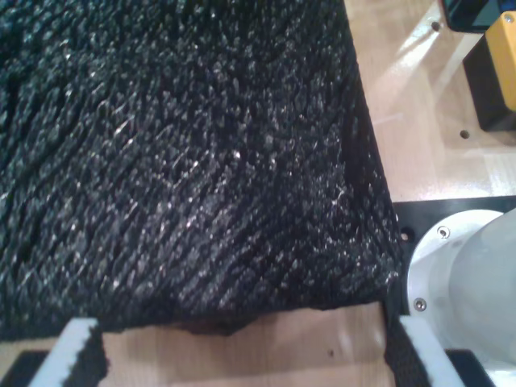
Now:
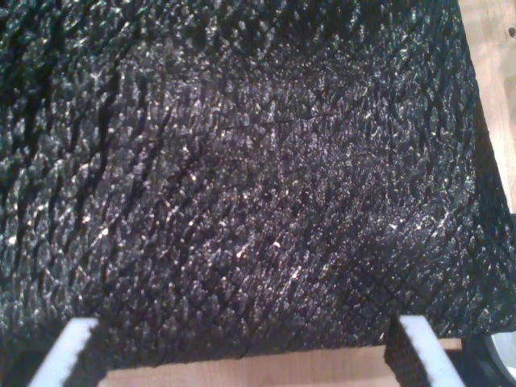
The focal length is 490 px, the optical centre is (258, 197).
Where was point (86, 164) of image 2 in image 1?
out of view
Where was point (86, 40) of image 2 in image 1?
out of view
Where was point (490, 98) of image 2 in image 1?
[413, 91]
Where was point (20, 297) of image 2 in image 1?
out of view
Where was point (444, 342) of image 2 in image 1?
[369, 331]
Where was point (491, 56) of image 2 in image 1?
[412, 51]
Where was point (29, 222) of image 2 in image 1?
out of view
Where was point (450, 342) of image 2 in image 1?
[375, 331]
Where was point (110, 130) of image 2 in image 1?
out of view
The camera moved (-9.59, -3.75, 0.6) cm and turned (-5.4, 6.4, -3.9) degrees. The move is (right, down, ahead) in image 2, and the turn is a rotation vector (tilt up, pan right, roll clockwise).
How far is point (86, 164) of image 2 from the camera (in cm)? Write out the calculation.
Same point in image 1: out of view, so can't triangulate
Estimated depth ≈ 21.5 cm
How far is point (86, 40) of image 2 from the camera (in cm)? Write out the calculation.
Same point in image 1: out of view, so can't triangulate
Estimated depth ≈ 23.5 cm
